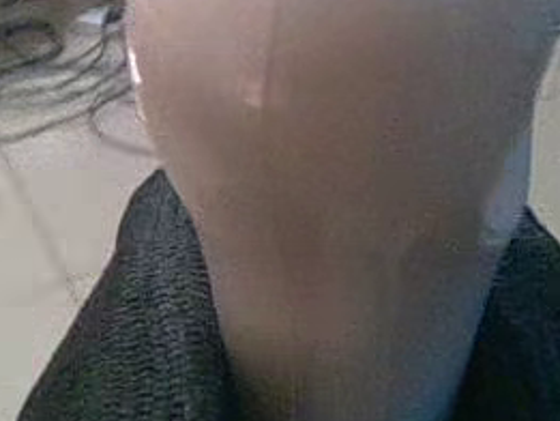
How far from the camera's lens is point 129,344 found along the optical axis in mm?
64

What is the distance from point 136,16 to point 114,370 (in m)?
0.025

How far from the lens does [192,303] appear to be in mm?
66

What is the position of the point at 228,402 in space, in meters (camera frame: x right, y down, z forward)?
(-0.004, 0.014, 0.065)

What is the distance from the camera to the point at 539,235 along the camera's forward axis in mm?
79

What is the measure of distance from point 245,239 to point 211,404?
13 mm

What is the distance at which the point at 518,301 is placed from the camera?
72mm

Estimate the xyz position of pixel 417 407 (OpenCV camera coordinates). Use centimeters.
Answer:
(1.0, 1.5, 6.7)

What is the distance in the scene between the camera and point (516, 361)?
2.75 inches

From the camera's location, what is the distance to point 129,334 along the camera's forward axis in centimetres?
6.4

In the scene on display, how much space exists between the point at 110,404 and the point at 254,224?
0.054 ft

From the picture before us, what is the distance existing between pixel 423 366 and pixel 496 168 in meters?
0.016

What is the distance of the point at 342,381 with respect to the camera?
0.208ft

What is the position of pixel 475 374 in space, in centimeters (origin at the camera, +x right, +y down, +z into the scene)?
(1.6, 1.3, 7.4)

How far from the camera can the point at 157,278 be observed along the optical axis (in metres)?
0.067

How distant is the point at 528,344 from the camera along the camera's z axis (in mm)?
70
